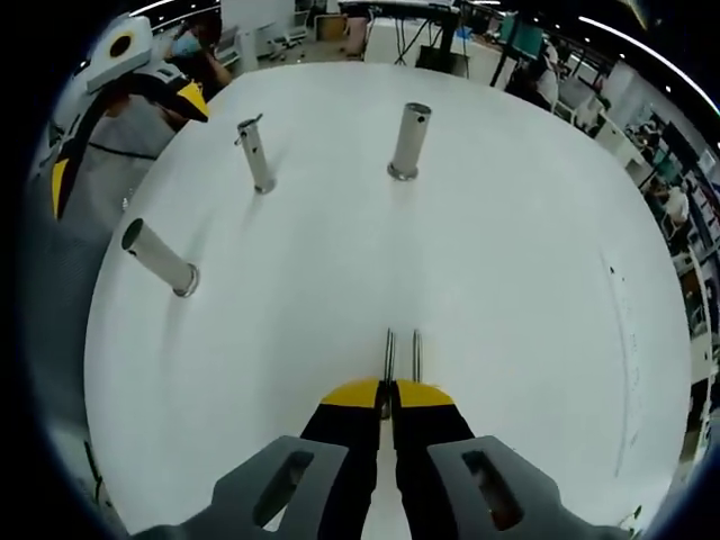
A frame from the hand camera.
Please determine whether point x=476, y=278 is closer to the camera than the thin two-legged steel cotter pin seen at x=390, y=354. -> nope
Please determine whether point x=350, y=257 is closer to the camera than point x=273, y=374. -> nope
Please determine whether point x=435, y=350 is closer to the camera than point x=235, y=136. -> yep
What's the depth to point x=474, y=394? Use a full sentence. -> From where the picture was taken, point x=474, y=394 is about 0.122 m away.
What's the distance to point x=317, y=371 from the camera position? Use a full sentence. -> Point x=317, y=371 lies at roughly 0.120 m from the camera.
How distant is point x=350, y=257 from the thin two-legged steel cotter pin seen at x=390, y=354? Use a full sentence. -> Between the thin two-legged steel cotter pin seen at x=390, y=354 and point x=350, y=257, the distance is 0.066 m.
